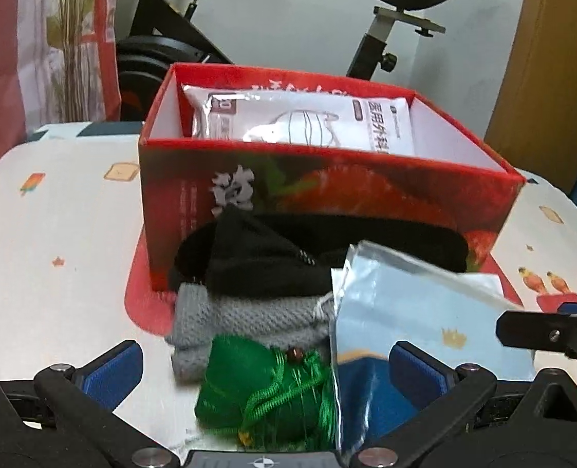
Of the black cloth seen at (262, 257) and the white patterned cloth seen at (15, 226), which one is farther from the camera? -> The white patterned cloth.
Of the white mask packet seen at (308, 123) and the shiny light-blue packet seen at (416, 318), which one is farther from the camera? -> The white mask packet.
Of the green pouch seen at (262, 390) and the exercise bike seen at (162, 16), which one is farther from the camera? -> The exercise bike.
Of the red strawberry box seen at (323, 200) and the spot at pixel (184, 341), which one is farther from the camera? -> The red strawberry box seen at (323, 200).
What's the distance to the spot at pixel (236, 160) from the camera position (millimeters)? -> Approximately 236 mm.
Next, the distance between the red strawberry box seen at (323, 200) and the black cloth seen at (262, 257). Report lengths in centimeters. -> Approximately 6.3 cm.
